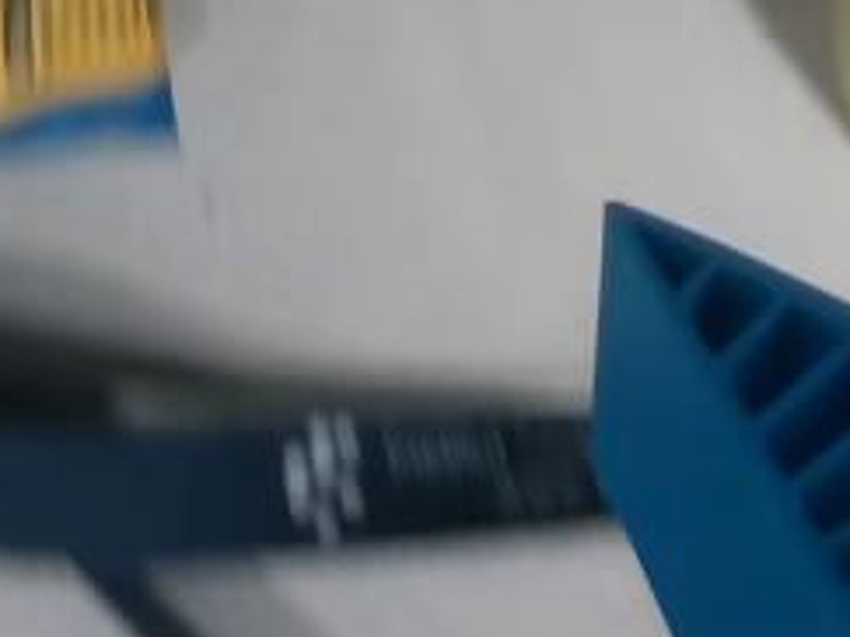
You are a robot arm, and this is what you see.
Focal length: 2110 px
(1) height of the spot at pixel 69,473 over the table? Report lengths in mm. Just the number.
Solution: 17
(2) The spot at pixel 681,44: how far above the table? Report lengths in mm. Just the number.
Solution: 0
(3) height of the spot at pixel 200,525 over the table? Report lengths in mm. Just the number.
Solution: 17
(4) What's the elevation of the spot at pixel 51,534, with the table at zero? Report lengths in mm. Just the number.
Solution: 19
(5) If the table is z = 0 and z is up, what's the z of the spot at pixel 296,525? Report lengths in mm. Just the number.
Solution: 16
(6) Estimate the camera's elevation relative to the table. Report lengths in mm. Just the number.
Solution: 272
